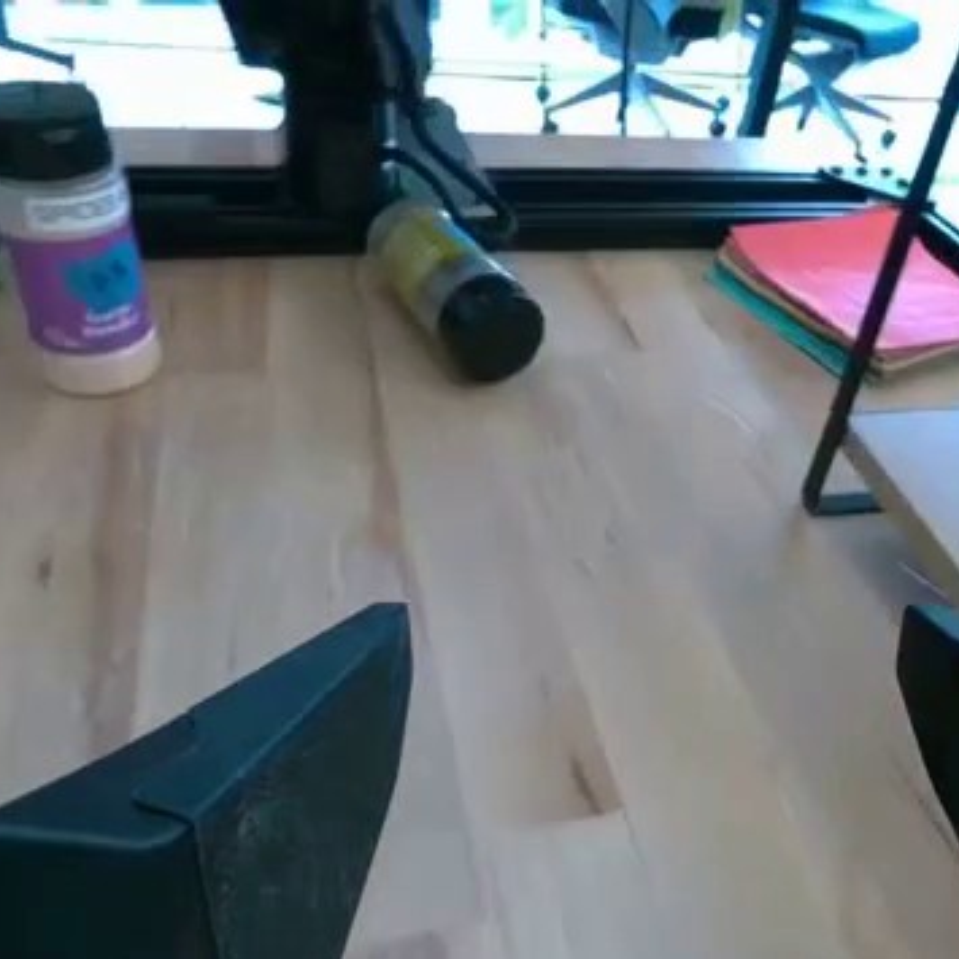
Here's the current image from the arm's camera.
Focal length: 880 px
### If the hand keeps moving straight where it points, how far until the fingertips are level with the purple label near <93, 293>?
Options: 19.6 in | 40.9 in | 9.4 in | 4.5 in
9.4 in

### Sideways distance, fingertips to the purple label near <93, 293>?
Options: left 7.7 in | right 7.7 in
left 7.7 in

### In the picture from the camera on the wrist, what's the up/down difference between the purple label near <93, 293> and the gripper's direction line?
up 0.4 in

